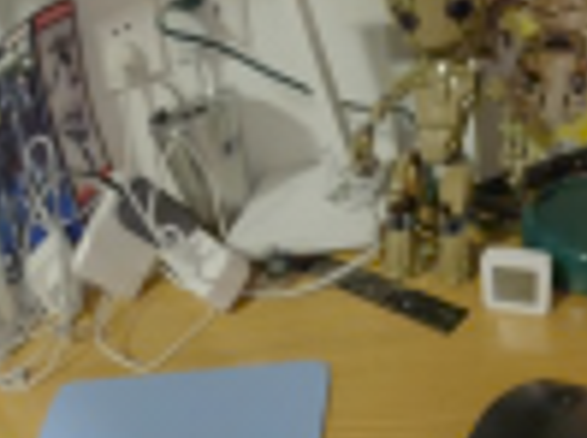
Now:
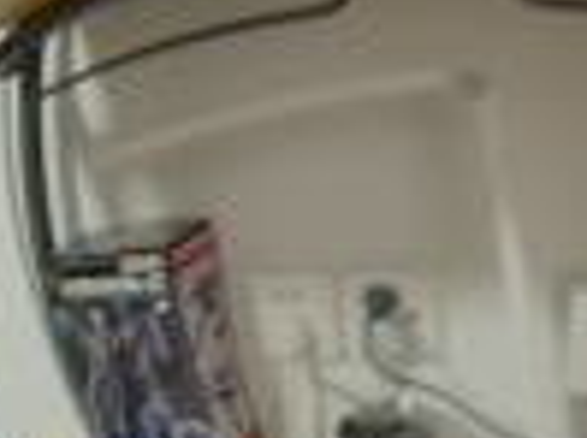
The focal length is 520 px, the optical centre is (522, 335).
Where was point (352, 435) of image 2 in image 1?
[162, 122]
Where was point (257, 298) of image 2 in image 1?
[102, 41]
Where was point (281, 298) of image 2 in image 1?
[118, 32]
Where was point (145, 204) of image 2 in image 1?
[27, 6]
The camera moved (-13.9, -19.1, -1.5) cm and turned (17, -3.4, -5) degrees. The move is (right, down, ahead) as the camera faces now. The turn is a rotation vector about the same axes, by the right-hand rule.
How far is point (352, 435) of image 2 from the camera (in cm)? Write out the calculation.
Same point in image 1: (162, 122)
Lens distortion: too large to triangulate
Depth by eye ≈ 42.3 cm
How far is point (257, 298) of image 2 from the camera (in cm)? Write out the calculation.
Same point in image 1: (102, 41)
Lens distortion: too large to triangulate
Depth by eye ≈ 43.1 cm
